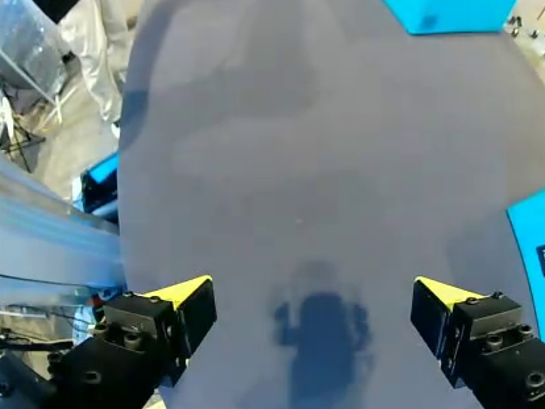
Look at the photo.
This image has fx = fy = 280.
Of the point at 266,204 and the point at 173,82, the lower depth value goes to the point at 266,204.
The point at 362,76 is at a depth of 44 cm.
Comparing the point at 317,71 with the point at 374,317, the object at greater depth is the point at 317,71.
From the point at 374,317 to the point at 317,71 it is 42 cm.
